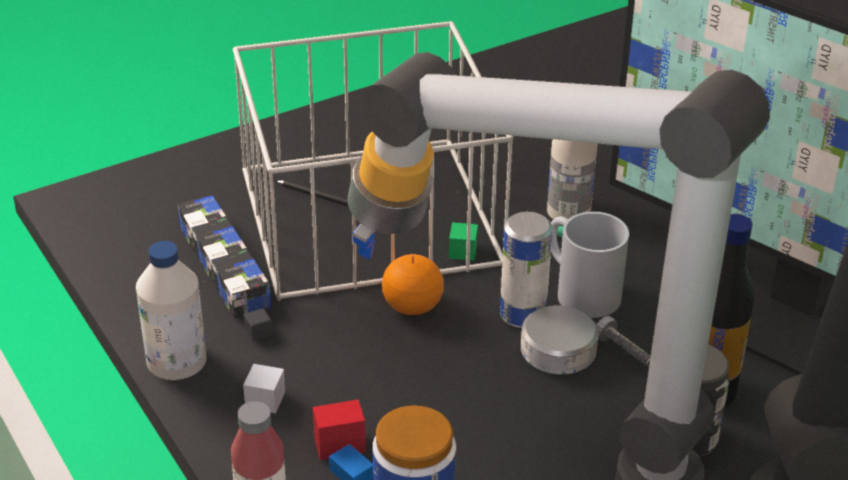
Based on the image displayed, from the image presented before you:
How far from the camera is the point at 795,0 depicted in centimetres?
234.9

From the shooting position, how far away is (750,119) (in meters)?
1.25

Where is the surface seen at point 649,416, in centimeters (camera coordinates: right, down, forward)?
(21.6, 16.9, 145.8)

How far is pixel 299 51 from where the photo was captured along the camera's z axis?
3753mm

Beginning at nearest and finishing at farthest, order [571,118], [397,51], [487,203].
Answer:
[571,118]
[487,203]
[397,51]

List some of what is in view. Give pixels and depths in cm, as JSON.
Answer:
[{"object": "can", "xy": [559, 340], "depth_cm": 167.5}, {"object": "jar", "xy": [414, 446], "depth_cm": 140.4}]

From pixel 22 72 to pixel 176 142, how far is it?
1.647ft

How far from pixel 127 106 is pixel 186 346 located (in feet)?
6.56

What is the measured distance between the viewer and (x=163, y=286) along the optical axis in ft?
5.25

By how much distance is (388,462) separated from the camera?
140.9 centimetres

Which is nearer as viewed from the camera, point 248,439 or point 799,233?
point 248,439

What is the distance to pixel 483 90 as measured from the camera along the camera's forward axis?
138.0cm

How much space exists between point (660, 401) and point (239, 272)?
551 mm

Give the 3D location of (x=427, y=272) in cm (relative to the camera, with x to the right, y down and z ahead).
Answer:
(0.4, 3.7, 172.5)

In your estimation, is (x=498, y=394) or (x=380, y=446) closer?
(x=380, y=446)

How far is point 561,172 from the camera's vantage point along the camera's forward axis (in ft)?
6.09

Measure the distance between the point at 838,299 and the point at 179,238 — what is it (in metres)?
0.85

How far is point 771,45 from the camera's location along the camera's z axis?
5.217ft
